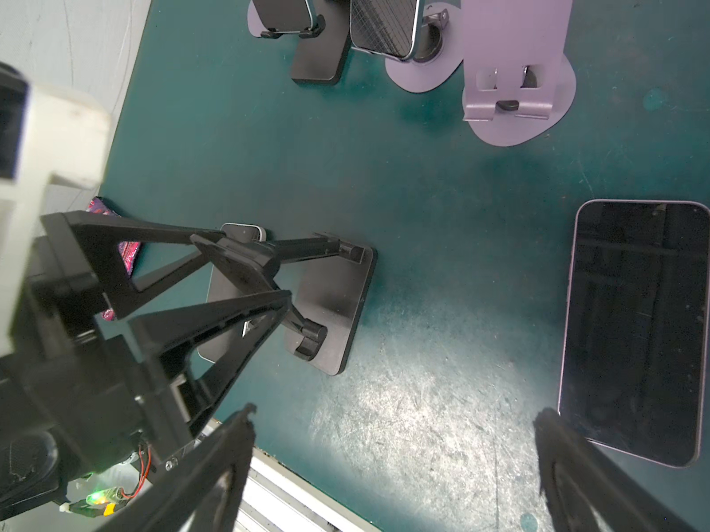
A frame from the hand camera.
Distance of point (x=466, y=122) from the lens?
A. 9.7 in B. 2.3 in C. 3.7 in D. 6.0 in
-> A
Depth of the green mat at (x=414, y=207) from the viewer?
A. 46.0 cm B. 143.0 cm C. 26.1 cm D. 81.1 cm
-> C
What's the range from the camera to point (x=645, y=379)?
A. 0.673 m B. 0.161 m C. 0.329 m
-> B
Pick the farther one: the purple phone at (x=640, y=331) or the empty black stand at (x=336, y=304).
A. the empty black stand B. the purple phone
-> A
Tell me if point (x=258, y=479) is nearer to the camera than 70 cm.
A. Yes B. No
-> A
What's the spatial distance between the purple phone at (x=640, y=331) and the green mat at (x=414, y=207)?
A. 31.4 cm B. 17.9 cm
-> B
